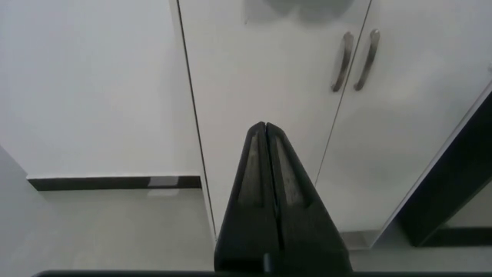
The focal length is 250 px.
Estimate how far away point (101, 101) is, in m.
0.551
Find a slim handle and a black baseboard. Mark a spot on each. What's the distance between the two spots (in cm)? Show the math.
Slim handle: pixel (347, 37), depth ≈ 28.1 cm
Black baseboard: pixel (170, 181), depth ≈ 74.1 cm
Gap across the image ≈ 41.2 cm
Depth gap = 74.1 - 28.1 = 46.0 cm
Distance = sqrt(gap across the image^2 + depth gap^2) = sqrt(41.2^2 + 46.0^2) = 61.8 cm
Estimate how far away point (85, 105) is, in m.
0.559
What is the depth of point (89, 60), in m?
0.489
